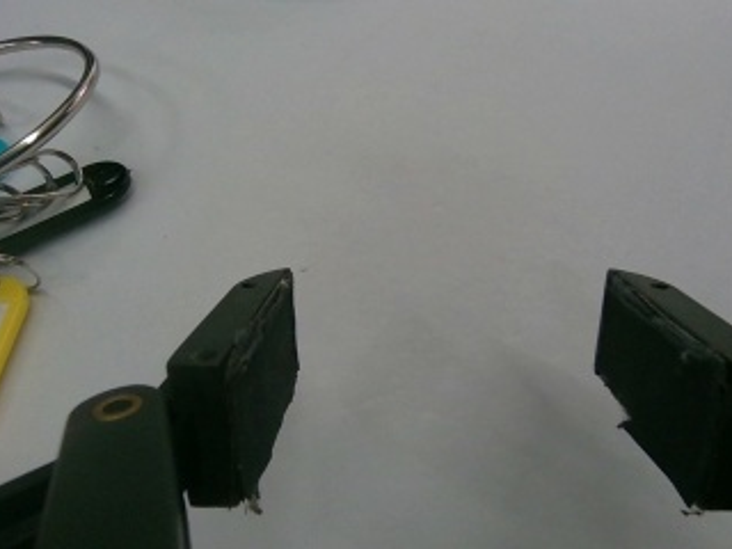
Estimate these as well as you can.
Q: Please tell me the depth of the spot at pixel column 531, row 355 as seen from the camera. [cm] Digits only.
A: 12.4
Q: distance from camera to the spot at pixel column 573, row 474 in cm? Digits only.
A: 11.0
Q: Give the range difference of the spot at pixel column 293, row 131 relative to the spot at pixel column 211, row 431. [cm] Digits only.
A: 10.0
Q: I need to know if the spot at pixel column 607, row 65 is closer than 30 cm to the camera. Write 1 for yes and 0 for no.
A: 1
Q: How far is the spot at pixel column 454, row 83 from me, looking through this camera in cm? Digits only.
A: 17.5
Q: depth of the spot at pixel column 698, row 49
[cm] Digits only.
A: 18.1
